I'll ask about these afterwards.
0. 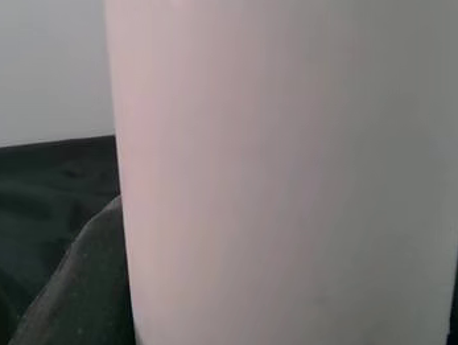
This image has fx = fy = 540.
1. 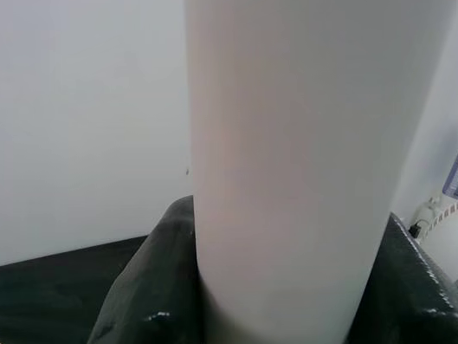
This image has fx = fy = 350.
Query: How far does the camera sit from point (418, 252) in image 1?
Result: 6.0 cm
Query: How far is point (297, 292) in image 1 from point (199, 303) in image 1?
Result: 1.8 cm
